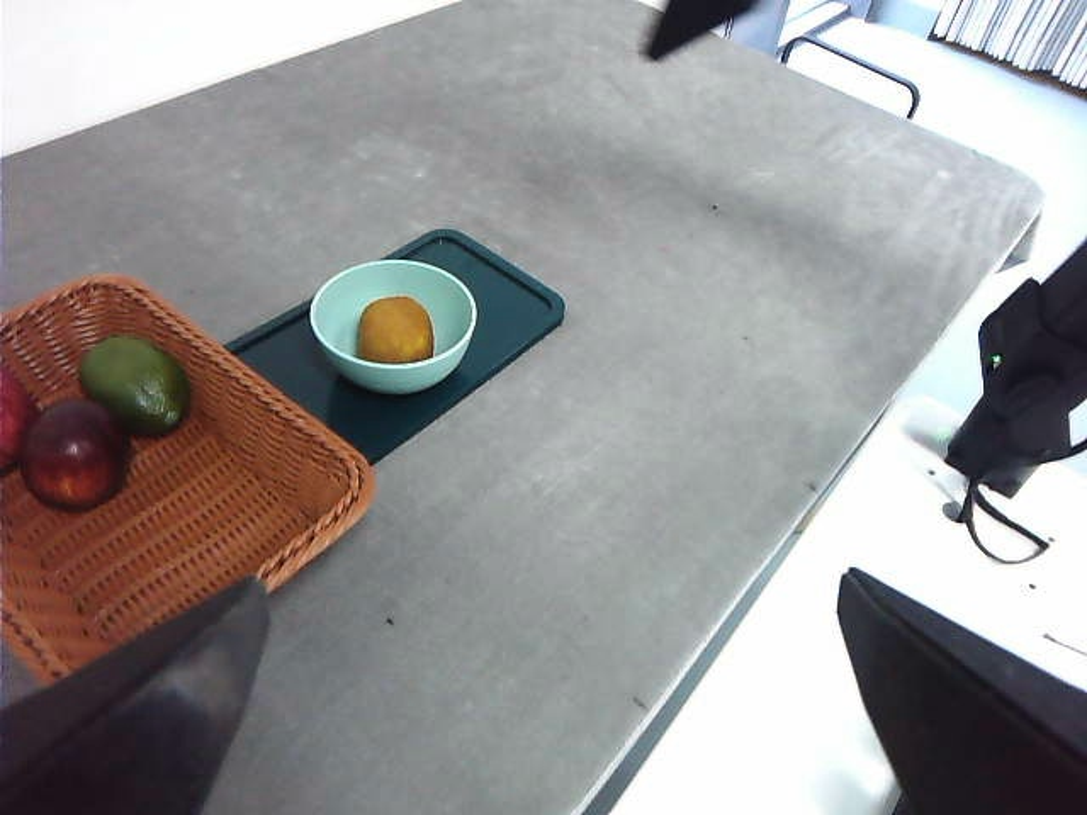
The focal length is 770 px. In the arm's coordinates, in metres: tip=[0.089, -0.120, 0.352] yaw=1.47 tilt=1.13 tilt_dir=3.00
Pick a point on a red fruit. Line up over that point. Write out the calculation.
Red fruit: pixel (72, 452)
Spot straight below the gripper: below the picture
Offset right in the picture ≈ -0.269 m
Offset up in the picture ≈ 0.237 m
Picture right, in the arm's axes = (cos(yaw), sin(yaw)) = (cos(1.47), sin(1.47)) = (0.101, 0.995)
Picture up, in the arm's axes = (-sin(yaw), cos(yaw)) = (-0.995, 0.101)
Move = offset right * picture right + offset up * picture up = -0.269 * (0.101, 0.995) + 0.237 * (-0.995, 0.101) = (-0.263, -0.244) m
Target = tip + move = (0.089, -0.120) + (-0.263, -0.244) = (-0.174, -0.364) m
Distance to move = sqrt((-0.263)^2 + (-0.244)^2) = 0.359 m
Lined up before moving (within 0.02 m)? 0.359 >= 0.02, so no
